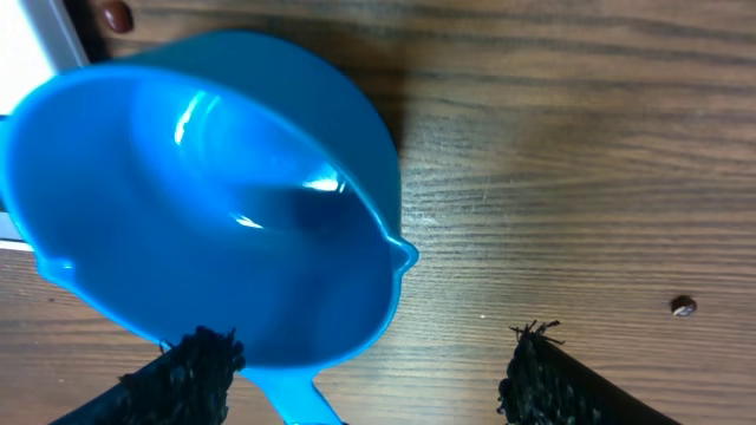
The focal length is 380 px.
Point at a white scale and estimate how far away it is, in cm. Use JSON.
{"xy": [40, 45], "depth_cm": 8.8}
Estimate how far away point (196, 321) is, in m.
0.114
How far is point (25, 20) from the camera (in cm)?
8.5
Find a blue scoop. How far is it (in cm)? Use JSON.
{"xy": [201, 182], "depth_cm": 12.3}
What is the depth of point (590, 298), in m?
0.142
